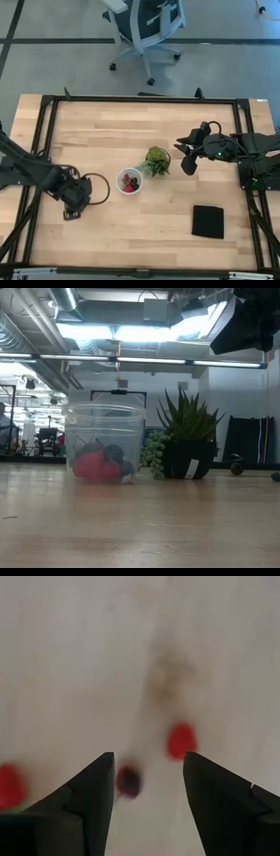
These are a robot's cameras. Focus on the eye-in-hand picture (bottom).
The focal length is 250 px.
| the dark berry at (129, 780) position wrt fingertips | 0 in to the left / 3 in down / 3 in forward |
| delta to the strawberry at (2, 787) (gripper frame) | 4 in to the left / 3 in down / 3 in forward |
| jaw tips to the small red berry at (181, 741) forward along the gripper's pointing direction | 3 in |
